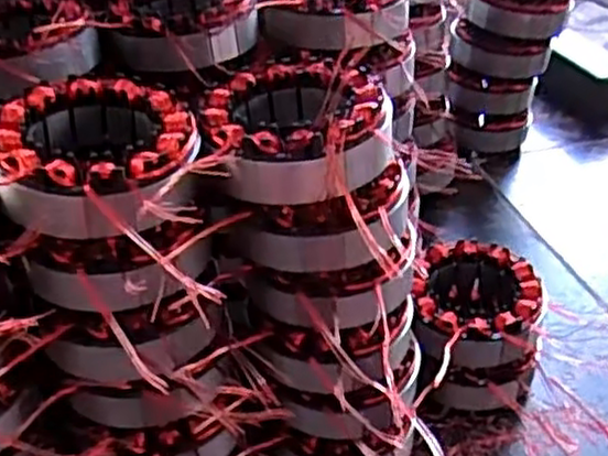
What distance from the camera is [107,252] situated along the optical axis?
0.337 m

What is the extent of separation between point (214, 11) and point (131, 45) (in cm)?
5.2

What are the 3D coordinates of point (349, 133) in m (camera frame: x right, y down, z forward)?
(0.019, -0.040, 0.343)

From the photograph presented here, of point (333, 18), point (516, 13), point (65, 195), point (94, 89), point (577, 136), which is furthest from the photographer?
point (577, 136)

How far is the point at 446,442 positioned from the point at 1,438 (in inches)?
10.14

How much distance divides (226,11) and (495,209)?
331mm

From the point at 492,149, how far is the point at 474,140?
0.79 inches

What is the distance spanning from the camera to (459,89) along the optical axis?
722 millimetres

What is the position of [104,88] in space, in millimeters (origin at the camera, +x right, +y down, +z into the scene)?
(-92, -64, 370)

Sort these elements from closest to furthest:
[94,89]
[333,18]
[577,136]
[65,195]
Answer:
[65,195] < [94,89] < [333,18] < [577,136]

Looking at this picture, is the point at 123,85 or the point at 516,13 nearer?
the point at 123,85

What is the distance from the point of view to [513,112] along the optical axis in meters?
0.724

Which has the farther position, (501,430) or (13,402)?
(501,430)

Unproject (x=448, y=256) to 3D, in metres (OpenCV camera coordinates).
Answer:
(0.093, 0.018, 0.518)

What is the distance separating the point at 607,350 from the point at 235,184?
32.3 cm

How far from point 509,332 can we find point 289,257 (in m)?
0.164

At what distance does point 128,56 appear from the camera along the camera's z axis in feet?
1.527

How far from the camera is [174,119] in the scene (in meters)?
0.351

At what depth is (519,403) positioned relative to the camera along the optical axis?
1.605ft

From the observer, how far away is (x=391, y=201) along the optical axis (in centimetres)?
37.2

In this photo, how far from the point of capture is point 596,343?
1.817 ft

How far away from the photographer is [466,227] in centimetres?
67.9

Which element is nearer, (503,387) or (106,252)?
(106,252)
